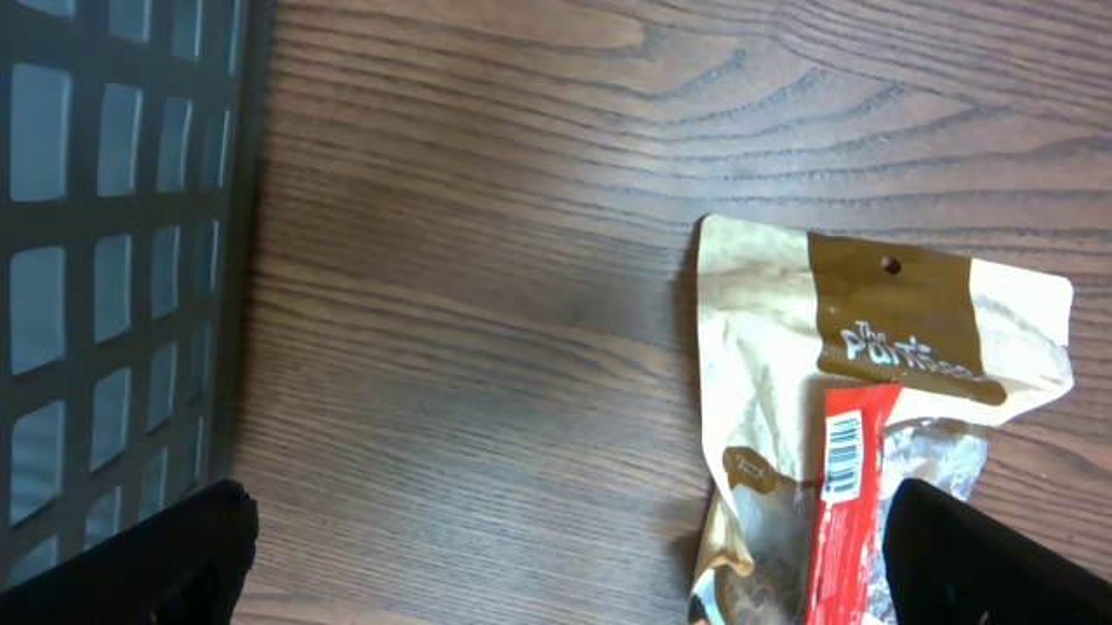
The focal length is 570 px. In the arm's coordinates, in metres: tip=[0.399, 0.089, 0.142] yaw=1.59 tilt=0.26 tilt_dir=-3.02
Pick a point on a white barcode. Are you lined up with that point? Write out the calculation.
White barcode: at (843, 426)
Going straight down, the gripper lands at: (565, 324)
Gap right in the picture ≈ 0.102 m
Gap up in the picture ≈ -0.027 m
Picture right, in the arm's axes = (cos(yaw), sin(yaw)) = (cos(1.59), sin(1.59)) = (-0.019, 1.000)
Picture up, in the arm's axes = (-sin(yaw), cos(yaw)) = (-1.000, -0.019)
Move = gap right * picture right + gap up * picture up = 0.102 * (-0.019, 1.000) + (-0.027) * (-1.000, -0.019) = (0.025, 0.103) m
Goal = tip + move = (0.399, 0.089) + (0.025, 0.103) = (0.424, 0.192) m
Distance to move = sqrt(0.025^2 + 0.103^2) = 0.106 m
Lined up (within 0.02 m)? 0.106 >= 0.02, so no
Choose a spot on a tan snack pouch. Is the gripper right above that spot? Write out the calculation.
Tan snack pouch: at (831, 311)
Going straight down, the gripper lands at: (565, 324)
Gap right in the picture ≈ 0.102 m
Gap up in the picture ≈ 0.012 m
Picture right, in the arm's axes = (cos(yaw), sin(yaw)) = (cos(1.59), sin(1.59)) = (-0.019, 1.000)
Picture up, in the arm's axes = (-sin(yaw), cos(yaw)) = (-1.000, -0.019)
Move = gap right * picture right + gap up * picture up = 0.102 * (-0.019, 1.000) + 0.012 * (-1.000, -0.019) = (-0.014, 0.102) m
Goal = tip + move = (0.399, 0.089) + (-0.014, 0.102) = (0.385, 0.191) m
Distance to move = sqrt((-0.014)^2 + 0.102^2) = 0.103 m
Lined up (within 0.02 m)? 0.103 >= 0.02, so no
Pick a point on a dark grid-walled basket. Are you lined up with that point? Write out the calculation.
Dark grid-walled basket: at (132, 75)
Going straight down, the gripper lands at: (565, 324)
Gap right in the picture ≈ -0.105 m
Gap up in the picture ≈ 0.081 m
Picture right, in the arm's axes = (cos(yaw), sin(yaw)) = (cos(1.59), sin(1.59)) = (-0.019, 1.000)
Picture up, in the arm's axes = (-sin(yaw), cos(yaw)) = (-1.000, -0.019)
Move = gap right * picture right + gap up * picture up = -0.105 * (-0.019, 1.000) + 0.081 * (-1.000, -0.019) = (-0.079, -0.107) m
Goal = tip + move = (0.399, 0.089) + (-0.079, -0.107) = (0.320, -0.018) m
Distance to move = sqrt((-0.079)^2 + (-0.107)^2) = 0.133 m
Lined up (within 0.02 m)? 0.133 >= 0.02, so no
